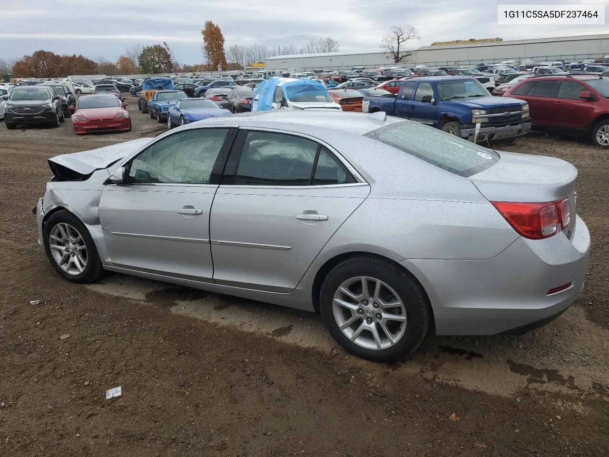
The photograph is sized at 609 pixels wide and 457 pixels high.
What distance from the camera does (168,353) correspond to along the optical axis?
3471 mm

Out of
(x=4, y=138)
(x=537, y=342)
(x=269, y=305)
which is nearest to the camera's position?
(x=537, y=342)

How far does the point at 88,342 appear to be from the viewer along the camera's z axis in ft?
11.9

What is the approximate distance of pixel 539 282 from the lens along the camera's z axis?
8.98 ft

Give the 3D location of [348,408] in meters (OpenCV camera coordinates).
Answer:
(0.26, 1.06, 2.84)

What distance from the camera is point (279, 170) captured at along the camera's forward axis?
11.3ft

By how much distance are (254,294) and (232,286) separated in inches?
7.4

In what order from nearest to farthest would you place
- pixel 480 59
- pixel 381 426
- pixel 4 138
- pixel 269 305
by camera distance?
pixel 381 426, pixel 269 305, pixel 4 138, pixel 480 59

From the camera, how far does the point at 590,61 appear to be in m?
55.4

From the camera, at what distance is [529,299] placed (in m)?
2.77

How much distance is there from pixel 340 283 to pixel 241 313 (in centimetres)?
122

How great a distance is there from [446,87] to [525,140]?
2.60m

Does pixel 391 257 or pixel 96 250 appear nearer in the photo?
pixel 391 257

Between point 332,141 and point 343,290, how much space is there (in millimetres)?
1012

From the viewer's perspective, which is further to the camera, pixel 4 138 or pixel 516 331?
pixel 4 138

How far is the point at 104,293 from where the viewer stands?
445 cm

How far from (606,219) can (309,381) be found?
4.85 meters

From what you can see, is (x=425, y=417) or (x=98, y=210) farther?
(x=98, y=210)

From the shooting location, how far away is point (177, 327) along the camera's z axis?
3820 millimetres

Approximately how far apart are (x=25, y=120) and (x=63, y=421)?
1885cm

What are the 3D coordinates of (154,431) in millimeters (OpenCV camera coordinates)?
(-849, 1149, 2723)

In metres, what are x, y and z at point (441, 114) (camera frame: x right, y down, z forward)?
(3.29, -2.73, 11.54)

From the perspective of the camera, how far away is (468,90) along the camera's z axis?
473 inches
